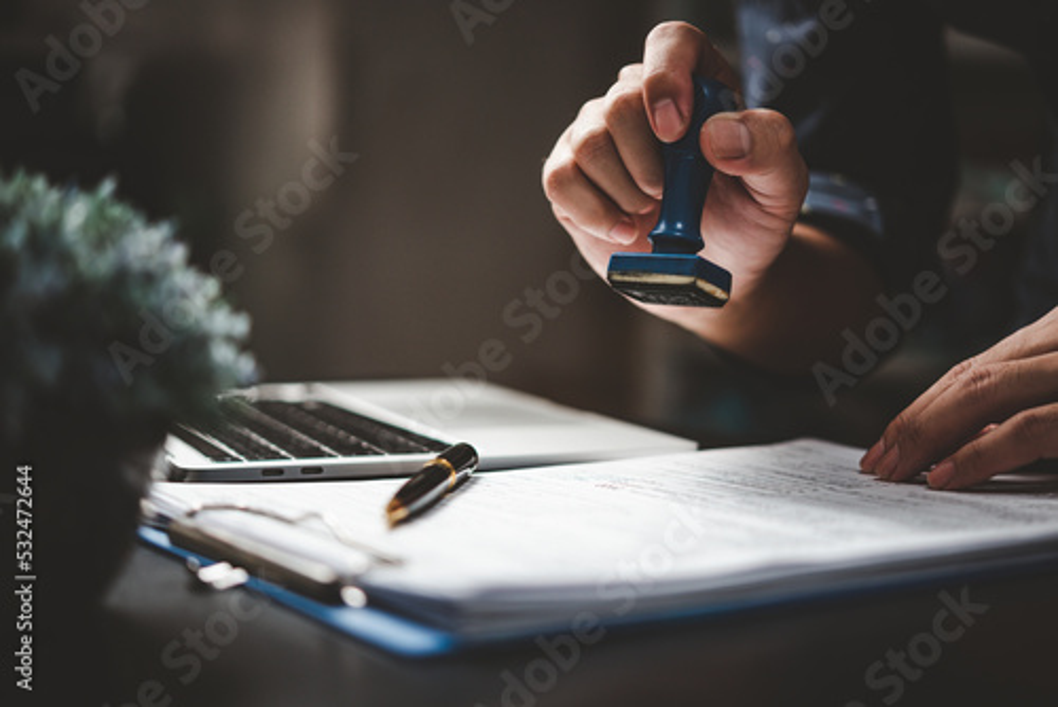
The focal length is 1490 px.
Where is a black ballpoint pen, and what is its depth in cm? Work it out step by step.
Location: (432, 483)
Edges: (388, 519), (475, 449)
Size in pixels = sqrt((475 - 388)^2 + (519 - 449)^2) = 112 px
True size: about 5.2 cm
Distance = focal length * true size / size in pixels = 1490 * 5.2 / 112 = 69.2 cm
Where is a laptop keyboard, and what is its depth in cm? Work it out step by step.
Location: (297, 432)
Edges: (172, 430), (447, 445)
Size in pixels = sqrt((447 - 172)^2 + (445 - 430)^2) = 275 px
True size: about 15.6 cm
Distance = focal length * true size / size in pixels = 1490 * 15.6 / 275 = 84.5 cm
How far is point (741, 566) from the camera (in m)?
0.601
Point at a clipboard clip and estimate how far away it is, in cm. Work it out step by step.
Location: (276, 551)
Edges: (166, 528), (398, 564)
Size in pixels = sqrt((398 - 166)^2 + (564 - 528)^2) = 235 px
True size: about 9.9 cm
Distance = focal length * true size / size in pixels = 1490 * 9.9 / 235 = 62.8 cm
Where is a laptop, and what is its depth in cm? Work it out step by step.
Location: (394, 430)
Edges: (170, 434), (695, 443)
Size in pixels = sqrt((695 - 170)^2 + (443 - 434)^2) = 525 px
True size: about 31.0 cm
Distance = focal length * true size / size in pixels = 1490 * 31.0 / 525 = 88.0 cm
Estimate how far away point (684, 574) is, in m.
0.595
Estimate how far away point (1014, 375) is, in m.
0.778
